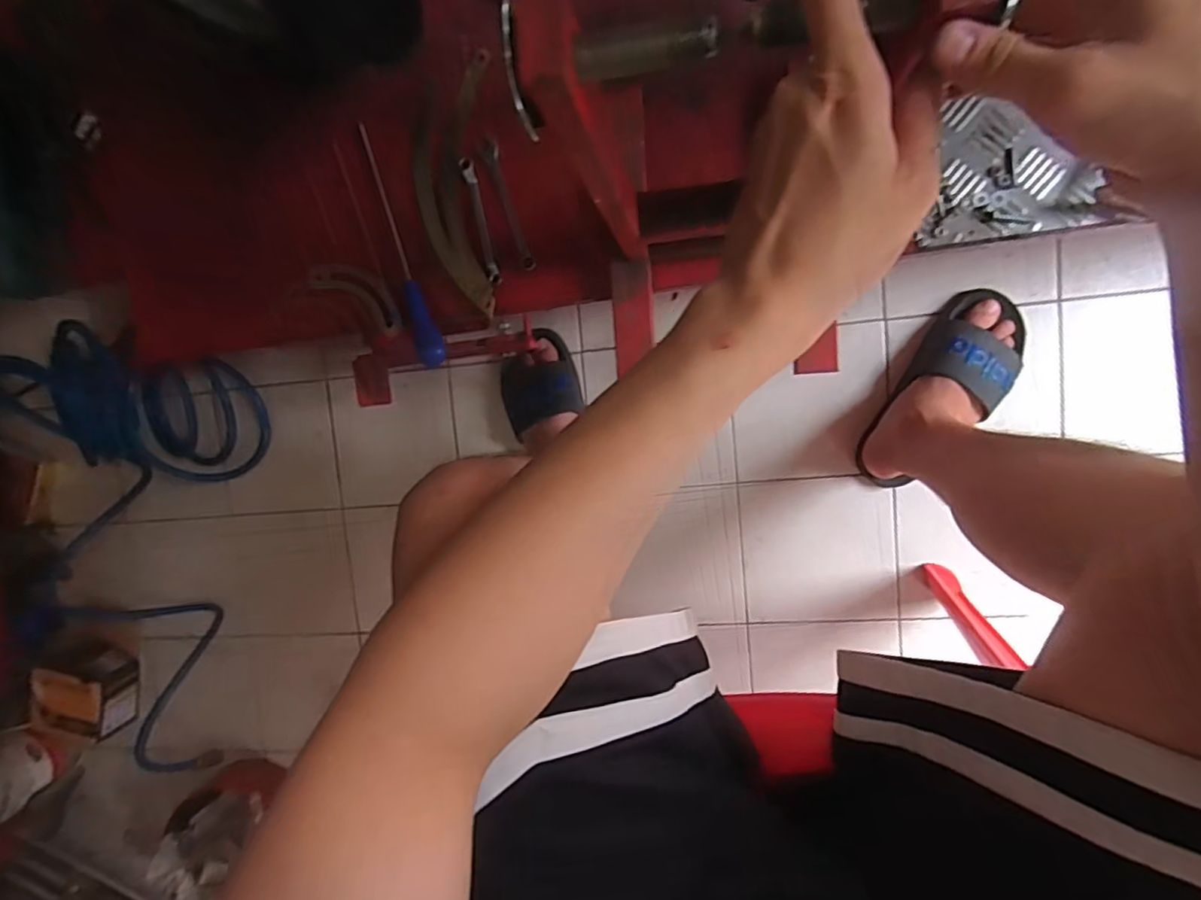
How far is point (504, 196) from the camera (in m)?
0.612
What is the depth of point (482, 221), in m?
0.620
